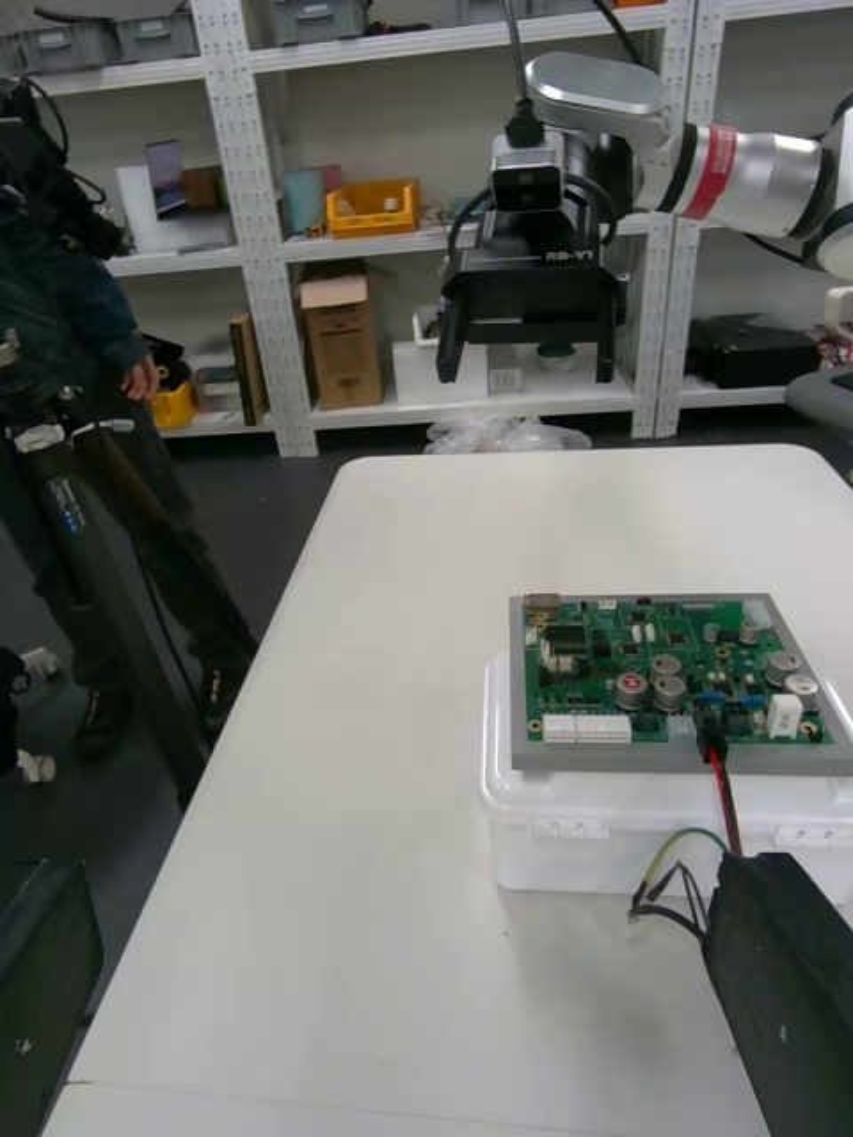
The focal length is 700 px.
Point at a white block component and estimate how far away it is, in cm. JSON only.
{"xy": [782, 716], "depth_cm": 39.7}
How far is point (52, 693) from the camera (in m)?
1.79
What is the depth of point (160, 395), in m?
2.83
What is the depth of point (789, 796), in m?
0.41
